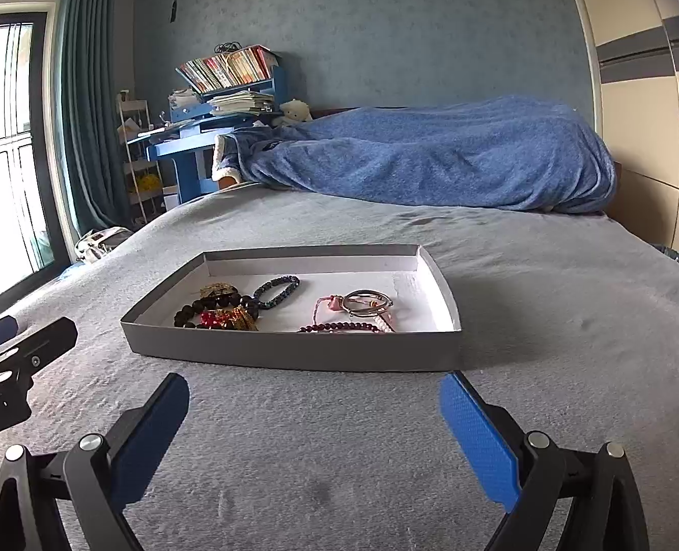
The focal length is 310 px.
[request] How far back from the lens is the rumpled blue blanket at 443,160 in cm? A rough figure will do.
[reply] Around 88 cm
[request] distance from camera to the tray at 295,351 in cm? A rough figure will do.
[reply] Around 22 cm
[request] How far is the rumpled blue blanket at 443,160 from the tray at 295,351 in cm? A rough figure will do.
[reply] Around 85 cm
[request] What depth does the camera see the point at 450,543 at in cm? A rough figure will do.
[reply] Around 10 cm
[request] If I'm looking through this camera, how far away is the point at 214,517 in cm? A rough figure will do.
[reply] Around 12 cm
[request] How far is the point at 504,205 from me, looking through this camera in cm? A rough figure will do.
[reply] Around 80 cm
